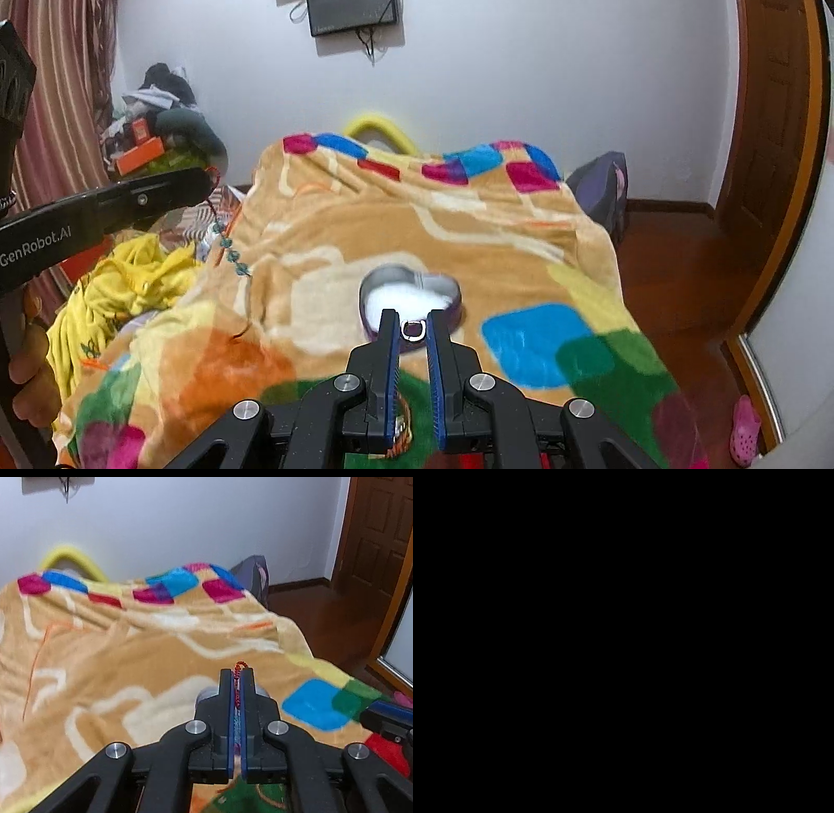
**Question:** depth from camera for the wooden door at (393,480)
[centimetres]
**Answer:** The photo places the wooden door at (393,480) at a depth of 116.7cm.

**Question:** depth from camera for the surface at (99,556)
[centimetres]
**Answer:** The photo places the surface at (99,556) at a depth of 128.7cm.

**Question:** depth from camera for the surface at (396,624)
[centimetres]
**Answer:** The photo places the surface at (396,624) at a depth of 101.8cm.

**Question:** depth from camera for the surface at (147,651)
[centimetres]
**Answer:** The photo places the surface at (147,651) at a depth of 41.8cm.

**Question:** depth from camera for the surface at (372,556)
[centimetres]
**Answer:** The photo places the surface at (372,556) at a depth of 157.7cm.

